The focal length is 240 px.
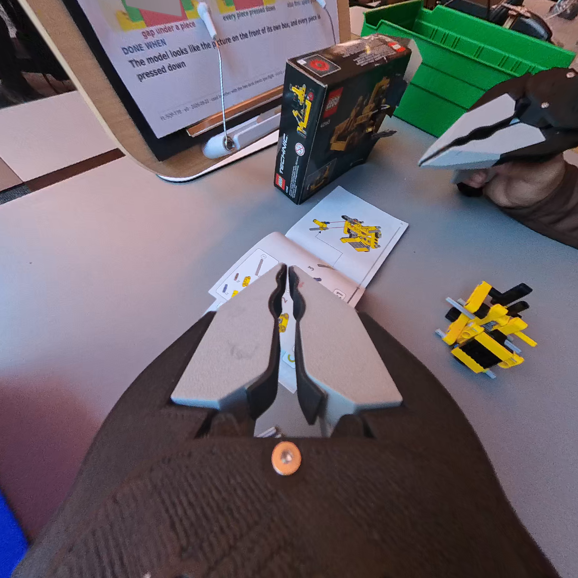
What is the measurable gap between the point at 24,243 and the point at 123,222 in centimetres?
8.3

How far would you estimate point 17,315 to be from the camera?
19.3cm

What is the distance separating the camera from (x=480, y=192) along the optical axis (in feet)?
1.100

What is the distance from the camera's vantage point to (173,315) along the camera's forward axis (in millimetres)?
208

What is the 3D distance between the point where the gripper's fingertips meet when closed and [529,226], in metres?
0.363

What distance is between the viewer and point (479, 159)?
230 mm

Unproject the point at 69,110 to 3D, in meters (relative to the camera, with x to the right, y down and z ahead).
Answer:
(-0.303, -0.246, 0.334)

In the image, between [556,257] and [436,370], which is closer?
[436,370]

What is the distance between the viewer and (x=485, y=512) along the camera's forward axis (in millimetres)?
46

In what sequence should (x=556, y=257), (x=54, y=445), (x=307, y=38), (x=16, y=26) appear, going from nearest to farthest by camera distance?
(x=54, y=445), (x=307, y=38), (x=556, y=257), (x=16, y=26)

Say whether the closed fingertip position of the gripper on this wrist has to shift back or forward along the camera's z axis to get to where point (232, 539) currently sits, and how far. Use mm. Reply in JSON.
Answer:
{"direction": "back", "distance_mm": 112}

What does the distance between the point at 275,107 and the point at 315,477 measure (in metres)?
0.310

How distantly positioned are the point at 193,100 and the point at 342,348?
0.231m

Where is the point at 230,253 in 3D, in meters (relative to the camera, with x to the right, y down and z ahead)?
(-0.060, -0.036, 0.247)

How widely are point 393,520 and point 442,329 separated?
22.9 centimetres

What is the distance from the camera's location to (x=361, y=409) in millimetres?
63

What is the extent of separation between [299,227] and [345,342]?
20.5 cm

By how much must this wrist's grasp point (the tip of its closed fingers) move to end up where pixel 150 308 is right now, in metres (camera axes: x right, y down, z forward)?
(-0.120, 0.032, 0.057)

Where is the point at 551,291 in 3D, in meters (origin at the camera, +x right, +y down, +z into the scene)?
(0.293, 0.003, 0.270)

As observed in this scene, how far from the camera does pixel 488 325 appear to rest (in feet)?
0.720

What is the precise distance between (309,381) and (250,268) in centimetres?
14.5

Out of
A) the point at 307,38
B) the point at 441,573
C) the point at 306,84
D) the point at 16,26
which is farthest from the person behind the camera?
the point at 16,26

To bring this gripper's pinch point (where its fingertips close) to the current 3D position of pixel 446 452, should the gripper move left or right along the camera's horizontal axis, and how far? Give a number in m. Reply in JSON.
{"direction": "right", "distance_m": 0.035}

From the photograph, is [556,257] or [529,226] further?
[529,226]

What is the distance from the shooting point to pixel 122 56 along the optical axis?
0.161 meters

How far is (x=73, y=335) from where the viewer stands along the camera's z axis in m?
0.191

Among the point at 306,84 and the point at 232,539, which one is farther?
the point at 306,84
